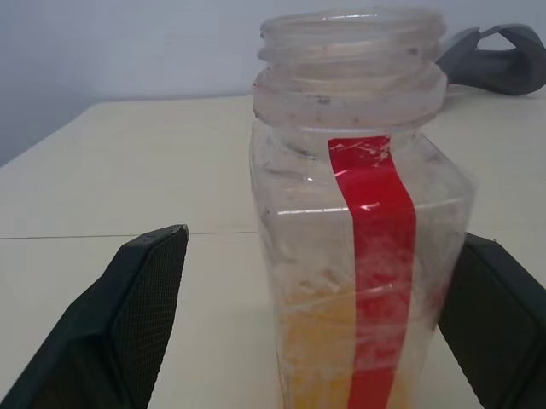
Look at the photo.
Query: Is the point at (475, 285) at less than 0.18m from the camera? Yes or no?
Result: yes
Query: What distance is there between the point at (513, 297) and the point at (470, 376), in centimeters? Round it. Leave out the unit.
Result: 2
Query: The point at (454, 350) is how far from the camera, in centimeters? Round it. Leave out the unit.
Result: 8
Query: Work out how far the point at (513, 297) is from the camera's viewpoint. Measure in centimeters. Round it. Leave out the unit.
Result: 6
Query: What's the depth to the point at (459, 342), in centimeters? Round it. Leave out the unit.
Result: 8
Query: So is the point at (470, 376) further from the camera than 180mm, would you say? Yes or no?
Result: no
